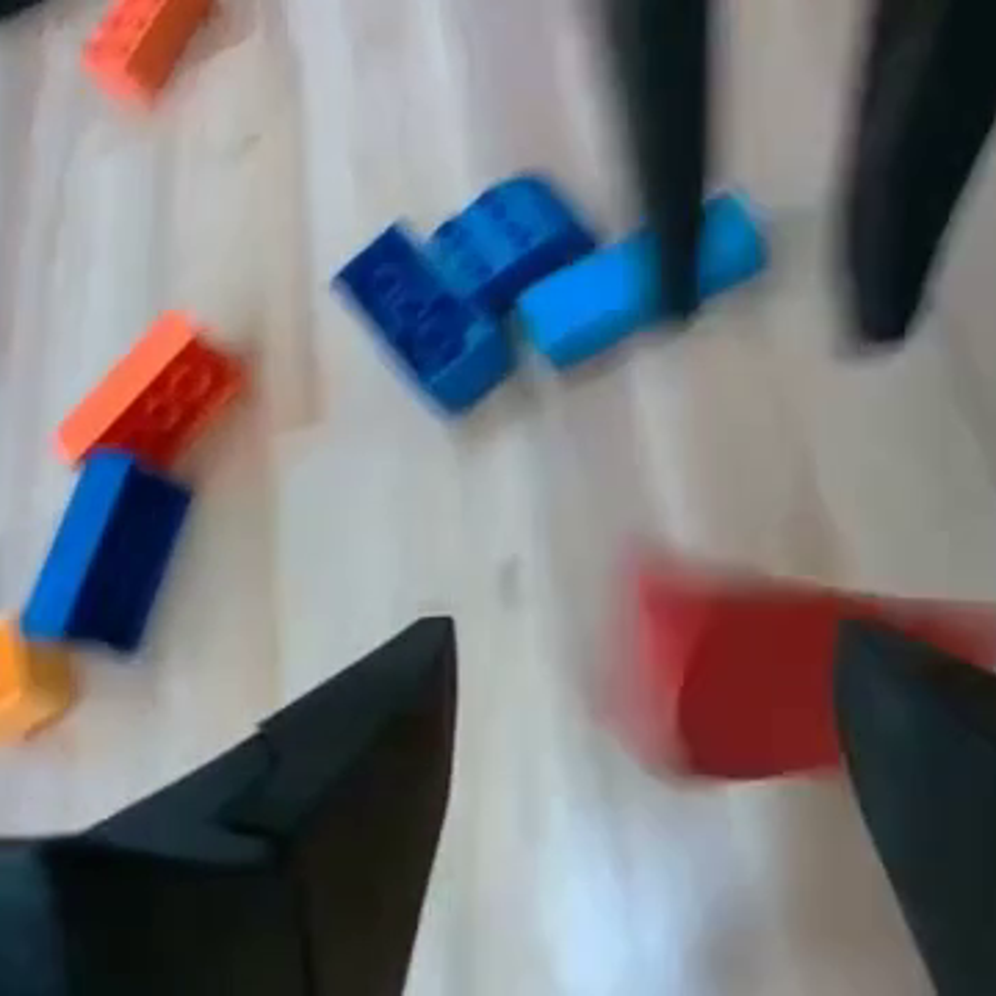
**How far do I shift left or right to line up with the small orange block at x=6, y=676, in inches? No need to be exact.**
8 inches left.

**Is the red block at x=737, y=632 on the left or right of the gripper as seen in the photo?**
Right for the red block at x=737, y=632.

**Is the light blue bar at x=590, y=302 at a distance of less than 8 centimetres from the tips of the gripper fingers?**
No.

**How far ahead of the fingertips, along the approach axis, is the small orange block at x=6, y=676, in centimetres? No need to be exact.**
Around 16 centimetres forward.

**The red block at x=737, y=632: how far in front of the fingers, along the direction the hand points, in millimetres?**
About 9 millimetres.

